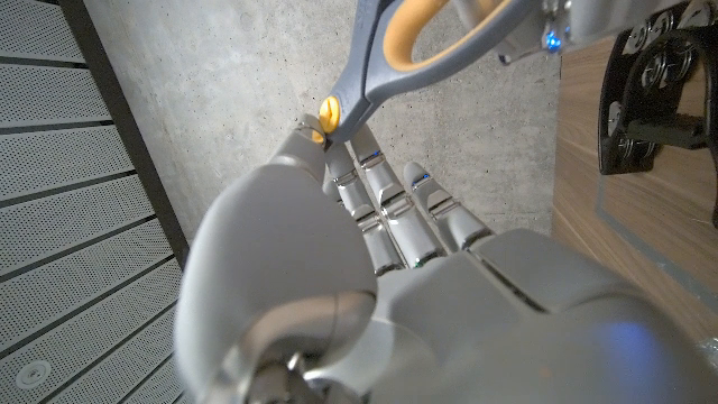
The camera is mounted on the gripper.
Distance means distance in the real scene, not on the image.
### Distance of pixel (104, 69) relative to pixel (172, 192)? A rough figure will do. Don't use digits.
Fifty-one centimetres.

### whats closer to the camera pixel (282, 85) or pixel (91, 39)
Pixel (282, 85).

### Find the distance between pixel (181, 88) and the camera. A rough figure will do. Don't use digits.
Ninety-seven centimetres.

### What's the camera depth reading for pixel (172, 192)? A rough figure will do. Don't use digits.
One hundred eighteen centimetres.

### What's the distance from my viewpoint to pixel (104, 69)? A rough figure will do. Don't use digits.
One hundred three centimetres.

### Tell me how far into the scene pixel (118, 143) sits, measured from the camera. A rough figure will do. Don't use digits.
One hundred seven centimetres.

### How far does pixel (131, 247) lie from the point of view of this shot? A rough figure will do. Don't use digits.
One hundred eight centimetres.

